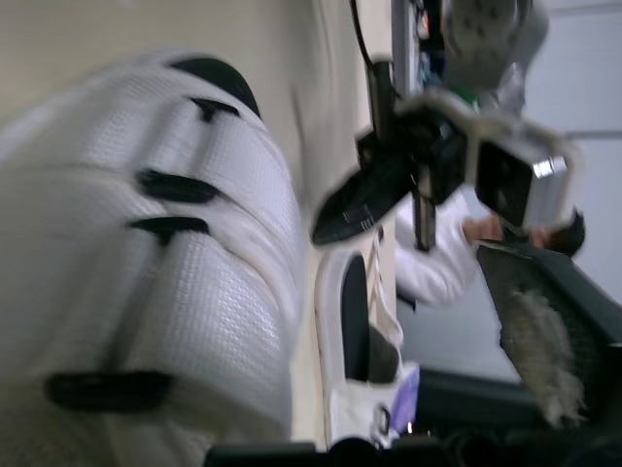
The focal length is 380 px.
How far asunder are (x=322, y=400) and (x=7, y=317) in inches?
12.38

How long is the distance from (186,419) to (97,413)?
1.5 centimetres

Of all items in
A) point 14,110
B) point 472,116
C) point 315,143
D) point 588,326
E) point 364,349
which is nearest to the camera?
point 588,326

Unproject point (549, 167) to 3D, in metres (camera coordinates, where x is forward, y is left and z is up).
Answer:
(0.169, -0.106, 0.031)

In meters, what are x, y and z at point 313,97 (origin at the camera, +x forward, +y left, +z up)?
(0.280, 0.000, 0.102)

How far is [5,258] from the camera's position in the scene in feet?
0.248

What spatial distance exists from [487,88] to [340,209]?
0.136 metres

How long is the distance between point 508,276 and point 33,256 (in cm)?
10.3

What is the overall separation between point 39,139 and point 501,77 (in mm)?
255

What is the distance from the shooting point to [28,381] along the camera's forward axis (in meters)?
0.068

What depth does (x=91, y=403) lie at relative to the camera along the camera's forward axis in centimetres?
6.5

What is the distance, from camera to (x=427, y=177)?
0.209 meters

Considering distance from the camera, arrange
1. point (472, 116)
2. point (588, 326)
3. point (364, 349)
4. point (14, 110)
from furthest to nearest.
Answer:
point (364, 349)
point (472, 116)
point (14, 110)
point (588, 326)

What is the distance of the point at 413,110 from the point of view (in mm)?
218

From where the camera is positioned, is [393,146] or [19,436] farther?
[393,146]

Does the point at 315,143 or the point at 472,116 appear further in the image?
the point at 315,143

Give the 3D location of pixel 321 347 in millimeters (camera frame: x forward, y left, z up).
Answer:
(330, -6, -97)

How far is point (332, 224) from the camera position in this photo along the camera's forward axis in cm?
20.1

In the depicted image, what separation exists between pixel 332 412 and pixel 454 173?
0.248 m

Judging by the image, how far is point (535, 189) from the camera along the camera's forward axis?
0.570ft

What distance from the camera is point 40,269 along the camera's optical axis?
7.6 centimetres

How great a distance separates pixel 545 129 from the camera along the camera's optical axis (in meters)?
0.180
